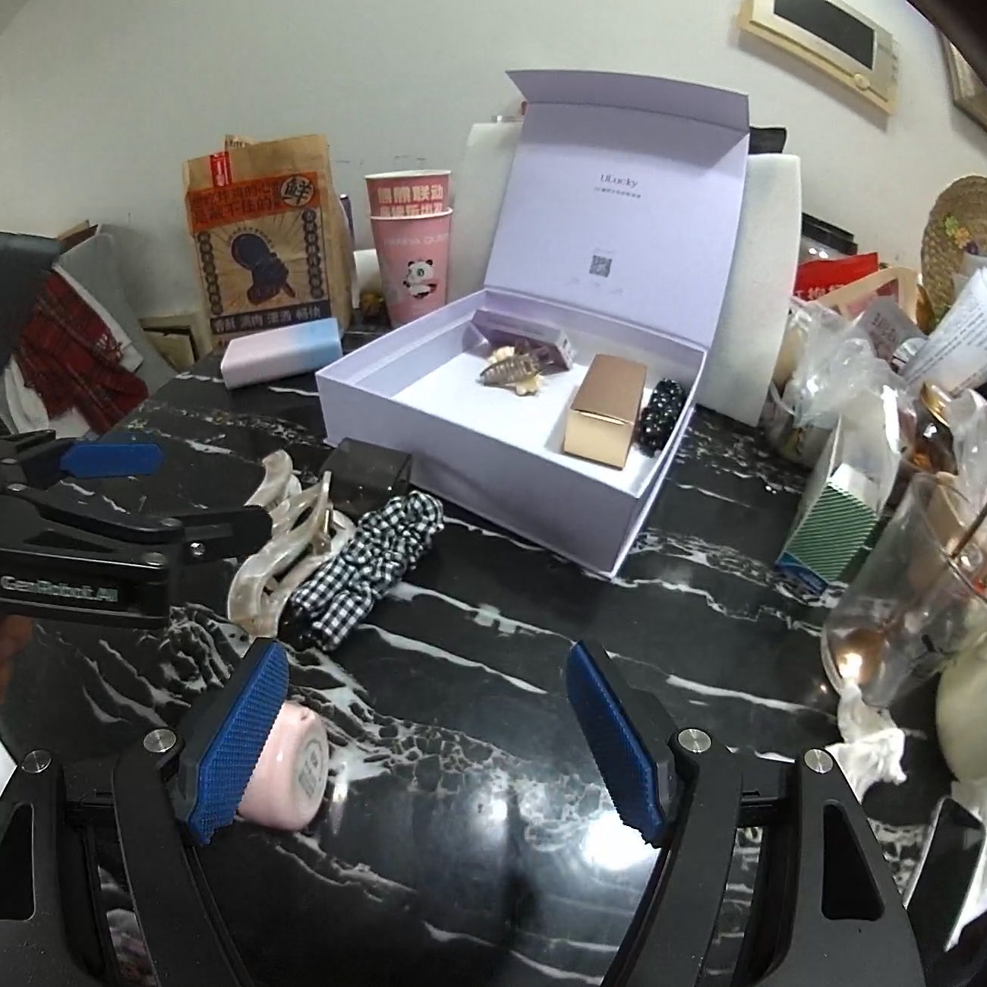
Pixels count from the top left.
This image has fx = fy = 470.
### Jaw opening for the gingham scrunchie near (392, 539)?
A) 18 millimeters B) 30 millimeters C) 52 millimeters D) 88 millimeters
B

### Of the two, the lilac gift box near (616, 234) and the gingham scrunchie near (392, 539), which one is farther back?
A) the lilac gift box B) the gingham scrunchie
A

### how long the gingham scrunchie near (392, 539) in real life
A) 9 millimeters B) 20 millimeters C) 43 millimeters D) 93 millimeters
D

